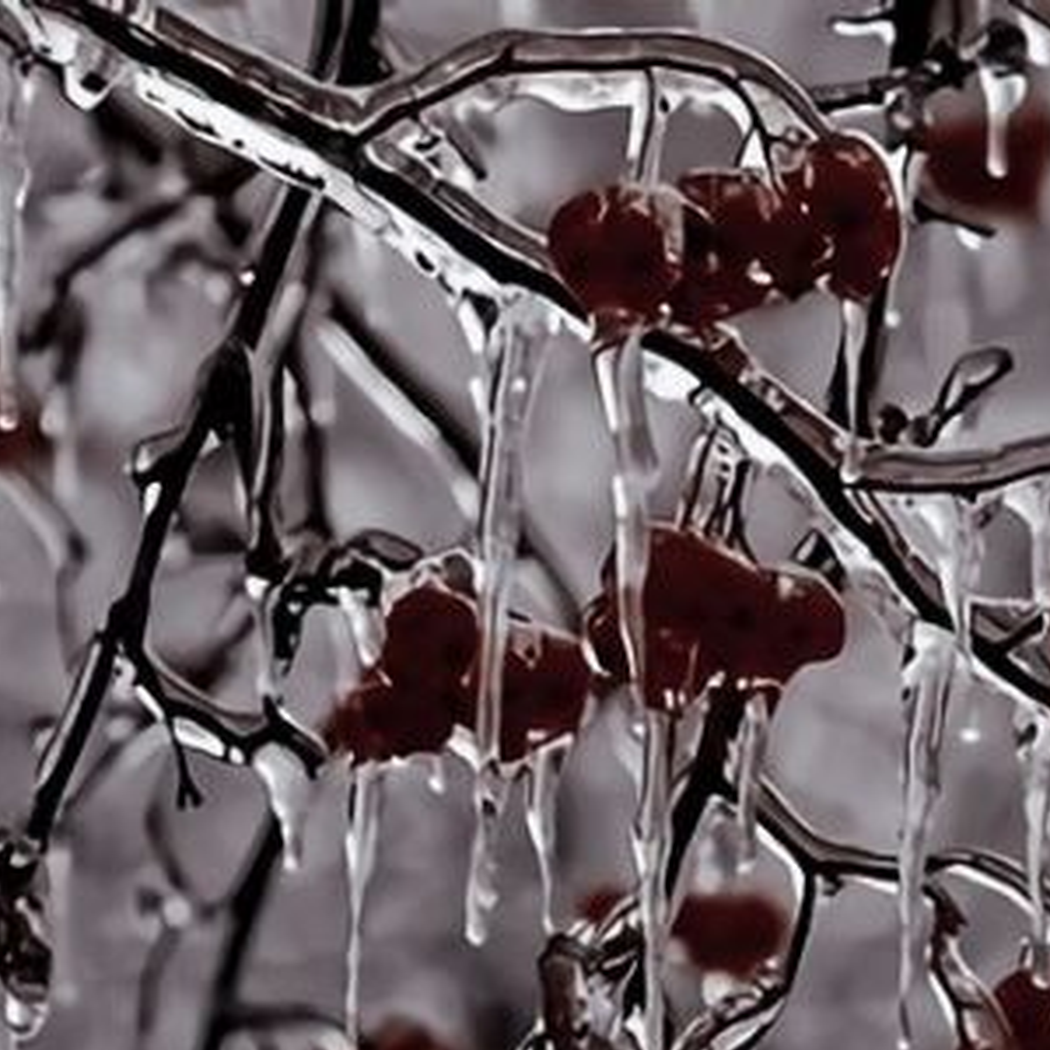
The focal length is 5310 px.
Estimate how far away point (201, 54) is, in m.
0.499
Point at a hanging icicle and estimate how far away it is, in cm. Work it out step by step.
Pixel: (495, 572)
Edge pixels: (474, 943), (516, 299)
Apparent size = √((516 - 474)² + (943 - 299)²) = 645 px
Real size ≈ 6.1 cm
Distance from the camera = focal length × real size / apparent size = 5310 × 6.1 / 645 = 50.2 cm
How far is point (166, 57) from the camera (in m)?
0.499
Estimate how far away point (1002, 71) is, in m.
0.567
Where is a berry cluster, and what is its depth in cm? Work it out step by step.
Pixel: (733, 239)
Edge pixels: (558, 271), (901, 211)
Apparent size = √((901 - 558)² + (271 - 211)²) = 348 px
Real size ≈ 3.2 cm
Distance from the camera = focal length × real size / apparent size = 5310 × 3.2 / 348 = 48.8 cm
